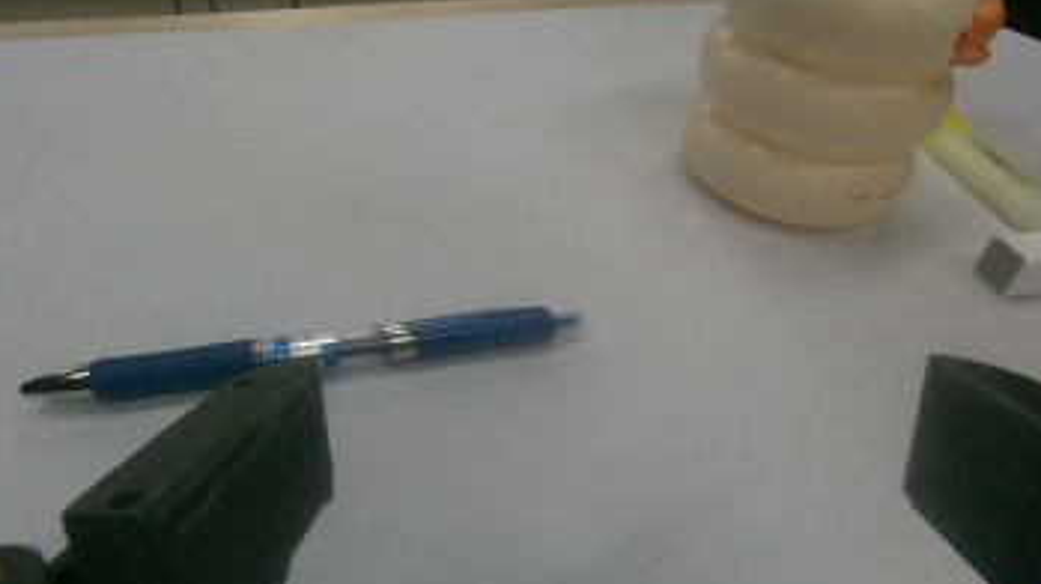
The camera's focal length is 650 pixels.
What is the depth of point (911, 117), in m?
0.239
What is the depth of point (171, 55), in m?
0.329
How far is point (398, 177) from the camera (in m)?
0.269
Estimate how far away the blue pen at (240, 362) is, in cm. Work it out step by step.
Real size ≈ 15.1 cm
Endpoints: (22, 392), (581, 316)
Size in the image = sqrt((581 - 22)^2 + (392 - 316)^2) = 564 px
Depth = focal length * real size / size in the image = 650 * 15.1 / 564 = 17.4 cm
